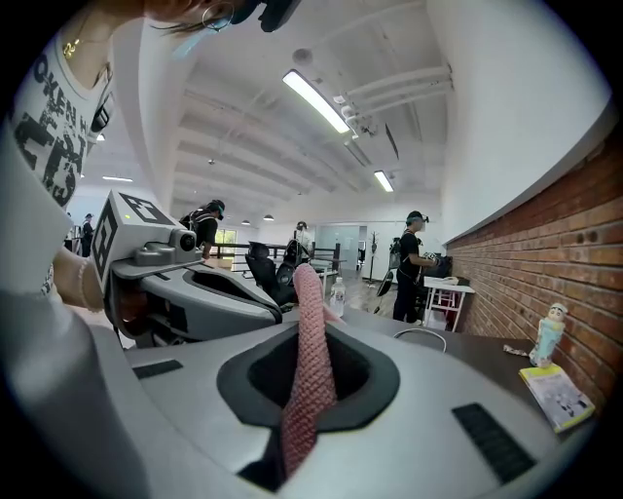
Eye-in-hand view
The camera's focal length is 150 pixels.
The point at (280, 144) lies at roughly eleven feet from the camera.
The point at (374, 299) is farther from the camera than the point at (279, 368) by eleven feet.
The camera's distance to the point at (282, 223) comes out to nineteen feet.
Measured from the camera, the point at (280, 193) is nineteen feet away.
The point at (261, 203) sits nineteen feet from the camera.
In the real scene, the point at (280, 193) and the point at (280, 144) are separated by eight feet, point to point.
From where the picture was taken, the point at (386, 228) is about seventeen feet away.
